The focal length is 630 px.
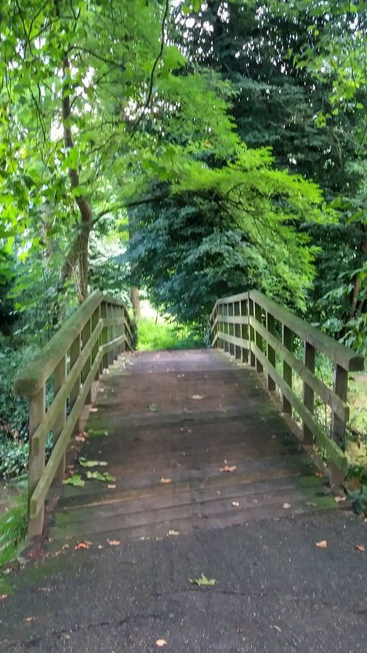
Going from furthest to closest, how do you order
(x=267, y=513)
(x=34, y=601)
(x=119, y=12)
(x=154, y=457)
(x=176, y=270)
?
(x=176, y=270) → (x=119, y=12) → (x=154, y=457) → (x=267, y=513) → (x=34, y=601)

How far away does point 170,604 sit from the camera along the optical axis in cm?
312

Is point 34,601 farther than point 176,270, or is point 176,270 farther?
point 176,270

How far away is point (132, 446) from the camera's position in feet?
18.3

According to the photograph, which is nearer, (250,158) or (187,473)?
(187,473)

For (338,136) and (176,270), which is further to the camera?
(176,270)

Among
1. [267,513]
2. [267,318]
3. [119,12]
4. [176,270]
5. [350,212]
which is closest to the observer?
[267,513]

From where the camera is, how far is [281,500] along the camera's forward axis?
177 inches

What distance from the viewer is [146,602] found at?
3.14 metres

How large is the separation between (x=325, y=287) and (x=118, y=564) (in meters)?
10.4

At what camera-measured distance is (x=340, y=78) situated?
29.1 ft

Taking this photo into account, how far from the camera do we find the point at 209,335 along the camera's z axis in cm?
1494

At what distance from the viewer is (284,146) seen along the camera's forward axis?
13.0 m

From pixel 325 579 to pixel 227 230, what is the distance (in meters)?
10.4

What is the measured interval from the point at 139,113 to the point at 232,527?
21.9 feet

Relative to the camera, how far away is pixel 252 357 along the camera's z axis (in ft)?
29.5

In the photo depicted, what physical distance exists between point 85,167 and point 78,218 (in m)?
0.91

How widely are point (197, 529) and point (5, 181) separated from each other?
417 centimetres

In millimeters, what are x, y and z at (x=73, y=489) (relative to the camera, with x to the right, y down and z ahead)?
(-821, 1215, 4625)

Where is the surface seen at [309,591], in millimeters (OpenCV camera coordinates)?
(645, 1364, 3256)

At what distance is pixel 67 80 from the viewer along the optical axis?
259 inches

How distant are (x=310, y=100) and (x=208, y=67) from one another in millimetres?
2237

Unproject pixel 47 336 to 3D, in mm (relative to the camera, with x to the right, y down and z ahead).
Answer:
(-2449, 185, 11158)
